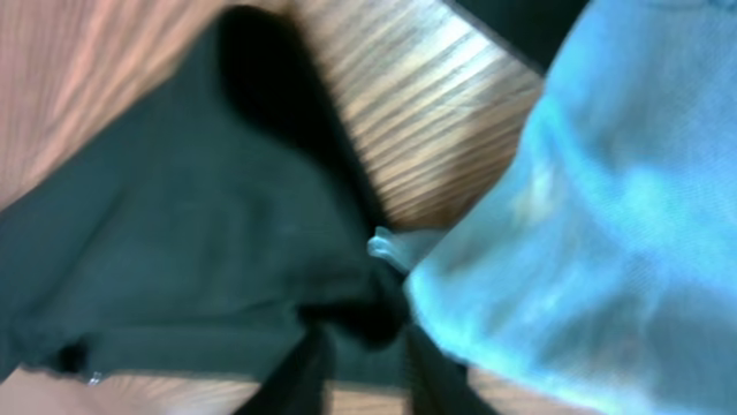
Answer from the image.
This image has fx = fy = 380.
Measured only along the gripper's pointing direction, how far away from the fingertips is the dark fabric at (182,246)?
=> 9.8cm
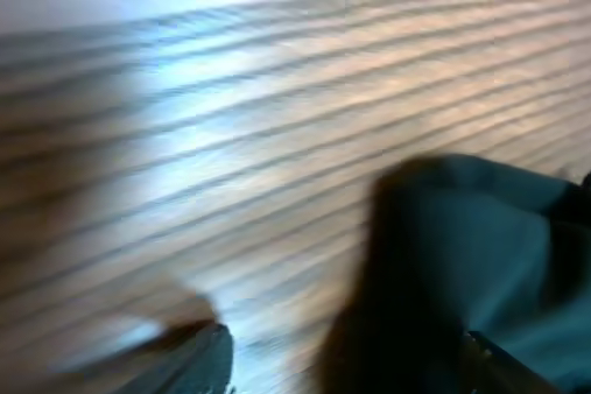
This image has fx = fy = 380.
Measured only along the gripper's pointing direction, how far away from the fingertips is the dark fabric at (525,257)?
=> 3.6cm
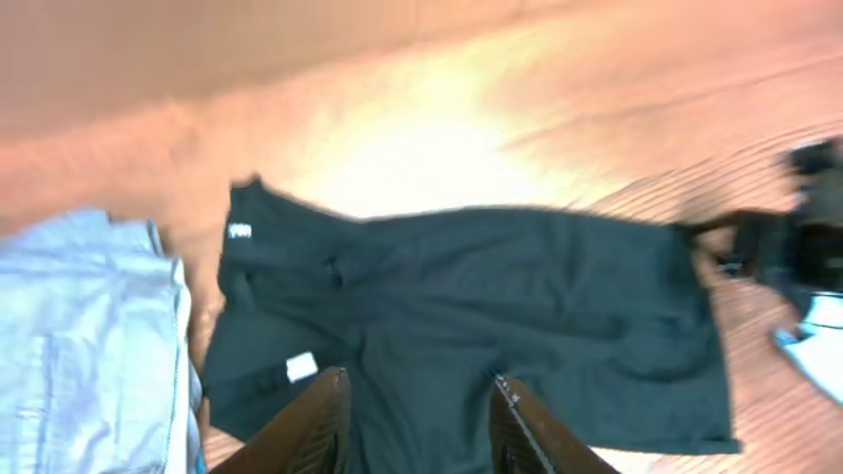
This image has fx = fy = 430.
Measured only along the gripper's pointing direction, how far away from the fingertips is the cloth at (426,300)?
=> 32.7cm
